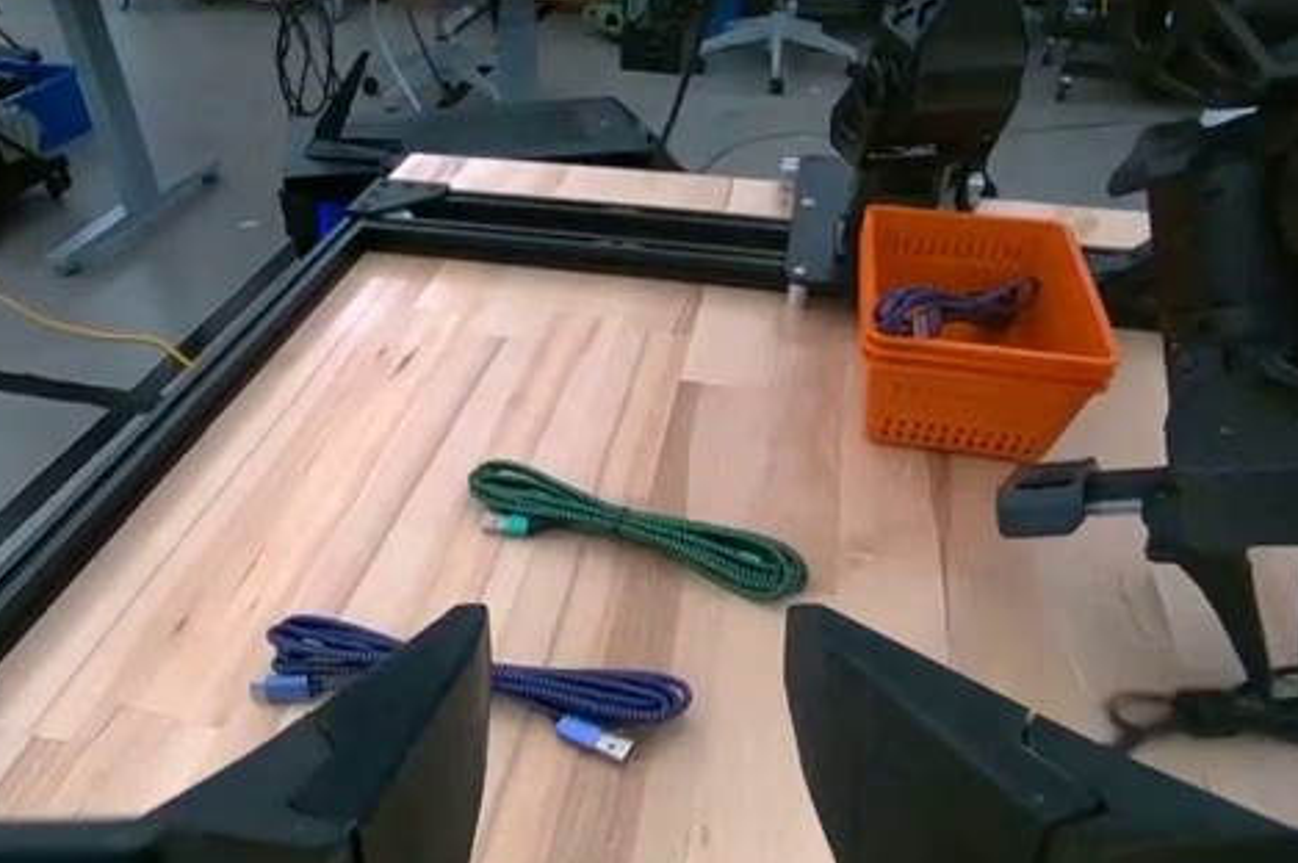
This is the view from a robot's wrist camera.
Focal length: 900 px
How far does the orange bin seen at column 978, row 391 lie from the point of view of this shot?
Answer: about 43.1 centimetres
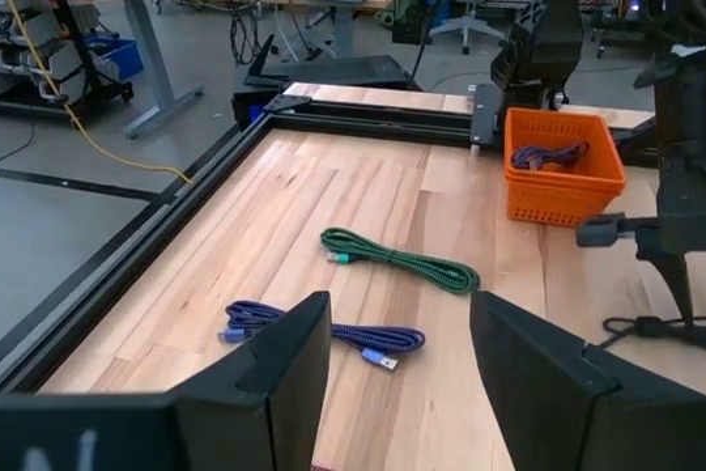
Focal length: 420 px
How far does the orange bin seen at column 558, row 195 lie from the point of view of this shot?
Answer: about 43.4 centimetres
